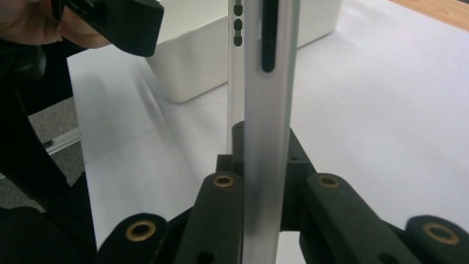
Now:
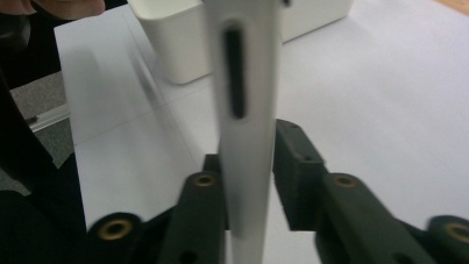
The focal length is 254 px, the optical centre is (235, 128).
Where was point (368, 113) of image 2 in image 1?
[355, 121]
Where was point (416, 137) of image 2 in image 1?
[400, 142]
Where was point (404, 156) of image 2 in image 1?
[389, 160]
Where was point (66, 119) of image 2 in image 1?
[79, 141]
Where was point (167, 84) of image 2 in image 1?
[168, 103]
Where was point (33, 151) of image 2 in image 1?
[48, 171]
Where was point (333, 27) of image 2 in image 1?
[321, 42]
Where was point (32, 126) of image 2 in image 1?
[48, 149]
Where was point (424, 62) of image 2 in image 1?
[407, 70]
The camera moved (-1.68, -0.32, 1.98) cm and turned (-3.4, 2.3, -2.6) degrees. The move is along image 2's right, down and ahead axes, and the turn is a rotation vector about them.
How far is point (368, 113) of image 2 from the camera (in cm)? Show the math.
In image 1: (355, 121)
Lens distortion: small
Corrected for the turn = (355, 121) rotated by (3.4, -2.3, 2.6) degrees = (344, 111)
Parallax in x = 344 - 368 = -24 px
Pixels from centre = 344 - 235 = 109 px
Depth = (focal length * move right - pixels from centre * move ahead) / parallax = (254 * (-1.68) - 109 * 1.98) / (-24) = (-426.72 - 215.82) / (-24) = -642.54 / (-24) = 26.8 cm
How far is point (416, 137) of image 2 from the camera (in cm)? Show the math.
In image 1: (400, 142)
Lens distortion: small
Corrected for the turn = (400, 142) rotated by (3.4, -2.3, 2.6) degrees = (385, 134)
Parallax in x = 385 - 416 = -31 px
Pixels from centre = 385 - 235 = 150 px
Depth = (focal length * move right - pixels from centre * move ahead) / parallax = (254 * (-1.68) - 150 * 1.98) / (-31) = (-426.72 - 297) / (-31) = -723.72 / (-31) = 23.3 cm
